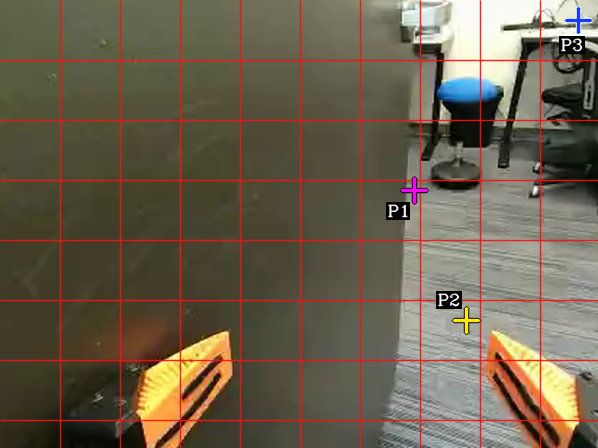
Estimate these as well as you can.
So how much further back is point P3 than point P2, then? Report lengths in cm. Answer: 93 cm.
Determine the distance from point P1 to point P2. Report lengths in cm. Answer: 113 cm.
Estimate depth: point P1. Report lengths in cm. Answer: 218 cm.
